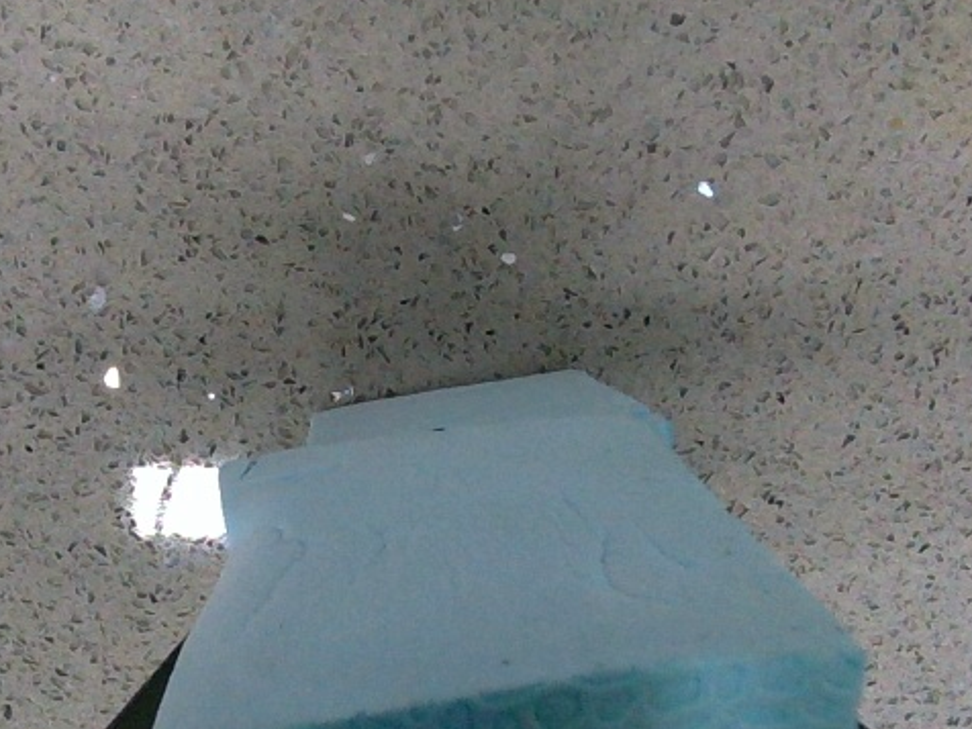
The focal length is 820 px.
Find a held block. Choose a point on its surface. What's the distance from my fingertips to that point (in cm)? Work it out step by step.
Where the fingertips would meet: at (465, 595), depth ≈ 10.2 cm
Held block: at (507, 640), depth ≈ 6.2 cm
Forward = object depth - fingertip depth = 6.2 - 10.2 = -4.0 cm
Right of the fingertips ≈ -0.1 cm
Down from the fingertips ≈ -0.4 cm
Straight-line distance = √(forward² + right² + down²) = √((-4.0)² + (-0.1)² + (-0.4)²) = 4.0 cm
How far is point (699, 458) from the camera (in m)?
0.186
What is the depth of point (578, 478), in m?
0.082
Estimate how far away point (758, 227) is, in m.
0.176
